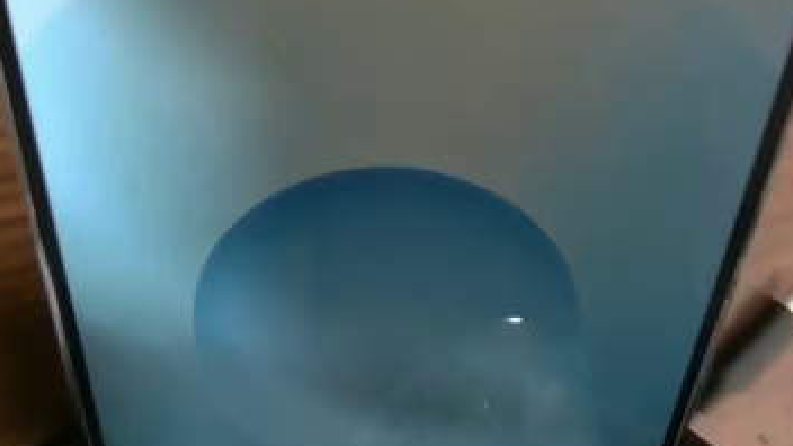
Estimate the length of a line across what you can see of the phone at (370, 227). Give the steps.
True size ≈ 6.6 cm
Edge pixels: (37, 227), (749, 227)
Size in the image = 749 - 37 = 712 px
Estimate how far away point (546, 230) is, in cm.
6.8
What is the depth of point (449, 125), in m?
0.062
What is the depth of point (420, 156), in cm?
6.4
